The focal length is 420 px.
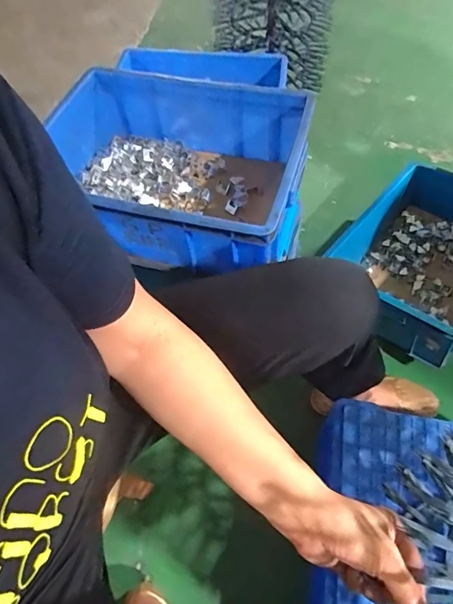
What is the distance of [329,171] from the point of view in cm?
116.7

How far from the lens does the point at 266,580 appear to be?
683mm

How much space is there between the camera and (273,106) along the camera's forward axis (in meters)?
0.692

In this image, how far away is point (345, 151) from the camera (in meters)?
1.293

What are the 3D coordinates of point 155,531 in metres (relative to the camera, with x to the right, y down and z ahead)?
(-0.128, 0.411, 0.744)

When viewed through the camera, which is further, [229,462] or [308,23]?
[308,23]

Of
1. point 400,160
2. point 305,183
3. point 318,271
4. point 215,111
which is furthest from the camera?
point 400,160

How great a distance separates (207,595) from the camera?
0.680 m

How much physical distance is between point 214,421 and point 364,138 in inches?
46.34

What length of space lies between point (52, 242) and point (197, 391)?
0.184 metres

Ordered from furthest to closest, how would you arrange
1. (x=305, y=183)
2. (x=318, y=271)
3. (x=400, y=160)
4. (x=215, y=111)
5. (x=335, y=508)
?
(x=400, y=160) > (x=305, y=183) > (x=215, y=111) > (x=318, y=271) > (x=335, y=508)

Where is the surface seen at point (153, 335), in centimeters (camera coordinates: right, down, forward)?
(-6.6, 3.0, 37.6)

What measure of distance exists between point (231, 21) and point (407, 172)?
66.8 centimetres

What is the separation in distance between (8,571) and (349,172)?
52.26 inches

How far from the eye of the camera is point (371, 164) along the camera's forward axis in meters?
1.290

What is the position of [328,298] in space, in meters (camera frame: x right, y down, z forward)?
(0.113, -0.004, 0.458)

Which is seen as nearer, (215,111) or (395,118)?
(215,111)

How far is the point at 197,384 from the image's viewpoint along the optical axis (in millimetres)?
377

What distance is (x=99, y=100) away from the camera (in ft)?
2.558

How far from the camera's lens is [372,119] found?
4.302 ft

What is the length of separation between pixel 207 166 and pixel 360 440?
558 mm

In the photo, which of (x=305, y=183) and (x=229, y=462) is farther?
(x=305, y=183)

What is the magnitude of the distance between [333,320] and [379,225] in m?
0.674
